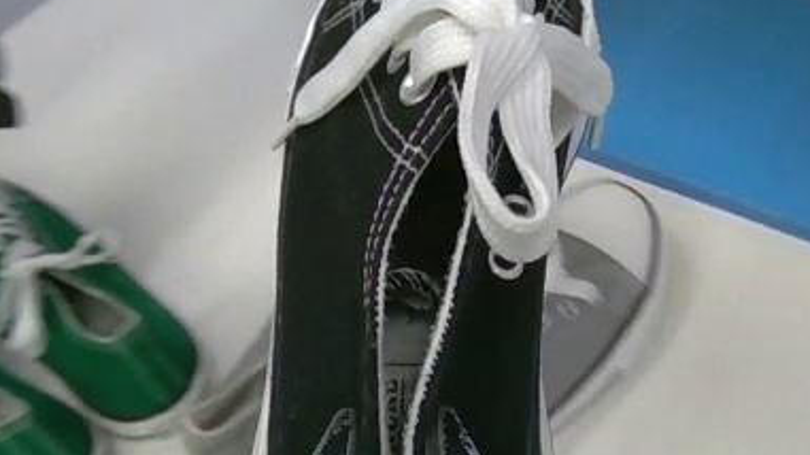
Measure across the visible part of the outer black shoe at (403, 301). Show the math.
Physical size ≈ 5.2 cm
Edges: (279, 287), (541, 318)
Size in pixels = √((541 - 279)² + (318 - 287)²) = 264 px
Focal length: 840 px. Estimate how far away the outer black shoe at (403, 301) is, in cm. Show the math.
Depth = focal length · physical size / size in pixels = 840 · 5.2 / 264 = 16.5 cm
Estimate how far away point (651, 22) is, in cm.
57.0
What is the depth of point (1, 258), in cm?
42.1
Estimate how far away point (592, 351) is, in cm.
40.1
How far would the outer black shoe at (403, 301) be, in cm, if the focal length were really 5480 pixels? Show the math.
Depth = focal length · physical size / size in pixels = 5480 · 5.2 / 264 = 107.9 cm
